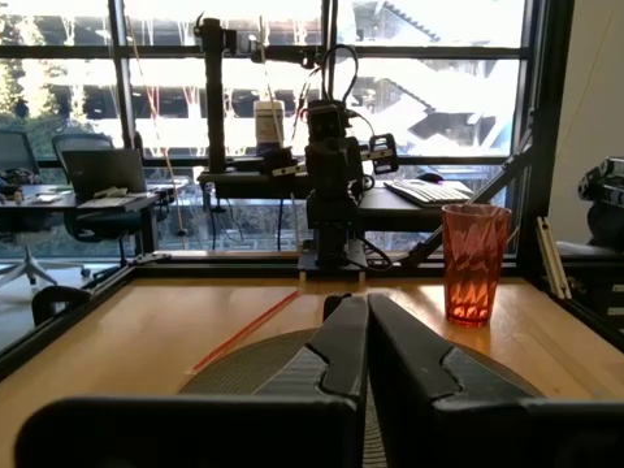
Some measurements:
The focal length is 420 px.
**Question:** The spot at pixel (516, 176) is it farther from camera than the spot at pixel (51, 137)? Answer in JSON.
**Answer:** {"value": false}

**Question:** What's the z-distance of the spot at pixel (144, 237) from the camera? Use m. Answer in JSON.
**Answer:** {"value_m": 2.56}

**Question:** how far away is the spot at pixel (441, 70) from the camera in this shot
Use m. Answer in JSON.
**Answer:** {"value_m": 3.09}

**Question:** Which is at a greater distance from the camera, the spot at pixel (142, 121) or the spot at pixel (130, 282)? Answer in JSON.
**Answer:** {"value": "spot at pixel (142, 121)"}

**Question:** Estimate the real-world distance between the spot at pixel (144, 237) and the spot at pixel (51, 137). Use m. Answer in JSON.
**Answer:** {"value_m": 1.43}

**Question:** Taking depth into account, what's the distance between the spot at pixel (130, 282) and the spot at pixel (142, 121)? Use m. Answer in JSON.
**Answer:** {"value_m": 2.77}

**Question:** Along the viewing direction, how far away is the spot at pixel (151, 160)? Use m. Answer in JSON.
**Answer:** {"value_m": 3.27}

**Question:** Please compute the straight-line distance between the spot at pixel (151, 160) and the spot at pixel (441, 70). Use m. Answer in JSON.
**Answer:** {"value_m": 2.29}

